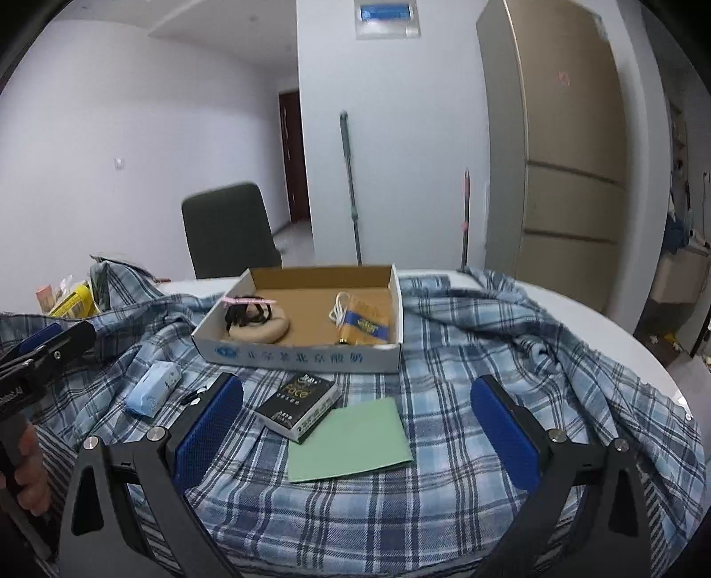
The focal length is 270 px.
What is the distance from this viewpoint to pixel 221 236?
1031 mm

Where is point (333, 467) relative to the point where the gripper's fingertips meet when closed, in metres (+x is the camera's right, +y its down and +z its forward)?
(-0.017, 0.092, 0.047)

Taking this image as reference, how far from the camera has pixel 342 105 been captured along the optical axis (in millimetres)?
1131

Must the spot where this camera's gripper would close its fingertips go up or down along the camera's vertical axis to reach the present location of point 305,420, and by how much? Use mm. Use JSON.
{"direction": "down", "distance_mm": 64}

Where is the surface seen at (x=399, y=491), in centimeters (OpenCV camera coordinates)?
(3.3, 14.1, 16.0)

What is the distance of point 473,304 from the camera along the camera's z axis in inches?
12.61

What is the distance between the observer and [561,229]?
77.8 cm

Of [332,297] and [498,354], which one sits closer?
[498,354]

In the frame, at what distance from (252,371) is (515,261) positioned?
1.01 metres

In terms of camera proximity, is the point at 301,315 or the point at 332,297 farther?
the point at 332,297

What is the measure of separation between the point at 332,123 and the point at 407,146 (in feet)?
1.30

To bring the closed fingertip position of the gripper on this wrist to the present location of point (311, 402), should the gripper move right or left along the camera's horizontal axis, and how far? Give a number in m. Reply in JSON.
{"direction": "left", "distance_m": 0.036}

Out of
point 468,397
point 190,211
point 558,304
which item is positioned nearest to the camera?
point 468,397

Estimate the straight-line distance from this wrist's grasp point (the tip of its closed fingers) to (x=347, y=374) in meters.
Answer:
0.16

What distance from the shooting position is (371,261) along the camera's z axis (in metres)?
1.51

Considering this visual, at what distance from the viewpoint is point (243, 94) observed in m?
2.43

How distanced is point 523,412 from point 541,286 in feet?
3.56

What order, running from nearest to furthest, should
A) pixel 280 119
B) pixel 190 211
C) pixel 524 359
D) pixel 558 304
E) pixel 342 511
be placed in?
pixel 342 511
pixel 524 359
pixel 558 304
pixel 190 211
pixel 280 119

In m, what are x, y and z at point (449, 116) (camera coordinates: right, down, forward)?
(0.471, -0.888, 1.068)

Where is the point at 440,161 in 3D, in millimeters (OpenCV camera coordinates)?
(428, -674, 1191)

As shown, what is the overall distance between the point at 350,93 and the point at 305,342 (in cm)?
132.3

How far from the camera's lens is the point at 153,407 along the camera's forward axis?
0.21m

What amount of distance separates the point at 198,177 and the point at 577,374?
2.75 metres

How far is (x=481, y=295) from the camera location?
33.4cm

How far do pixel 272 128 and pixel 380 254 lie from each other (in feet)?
10.39

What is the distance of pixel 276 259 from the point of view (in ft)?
4.33
